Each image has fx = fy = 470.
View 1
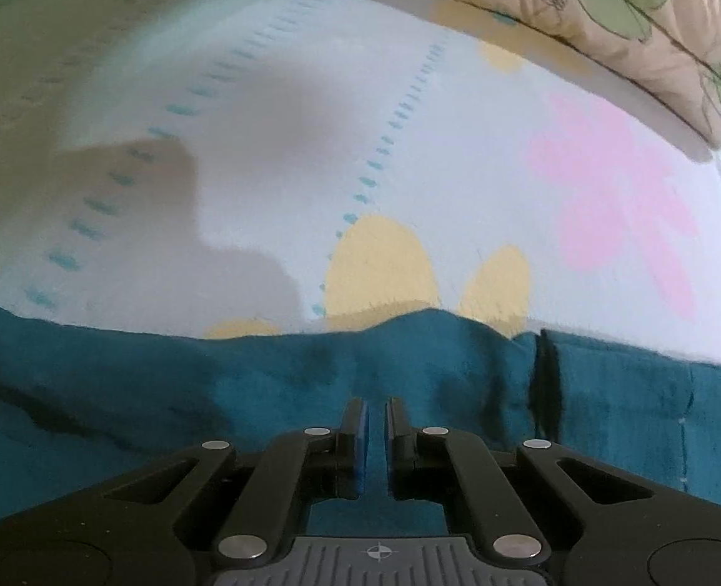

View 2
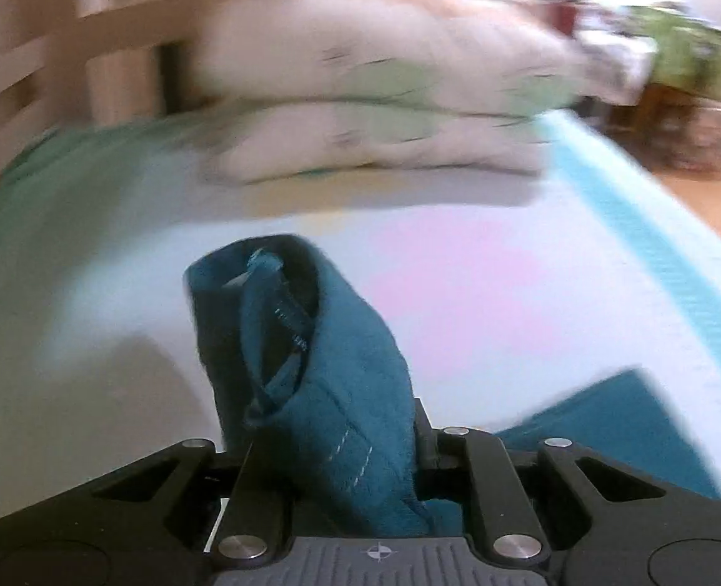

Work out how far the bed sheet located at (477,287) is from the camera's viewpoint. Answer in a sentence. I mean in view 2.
It's roughly 54.4 centimetres from the lens.

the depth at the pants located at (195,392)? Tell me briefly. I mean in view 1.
19.2 centimetres.

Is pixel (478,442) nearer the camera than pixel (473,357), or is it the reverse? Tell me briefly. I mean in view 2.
Going with pixel (478,442).

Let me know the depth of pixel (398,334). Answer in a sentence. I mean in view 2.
I'd estimate 48.1 centimetres.

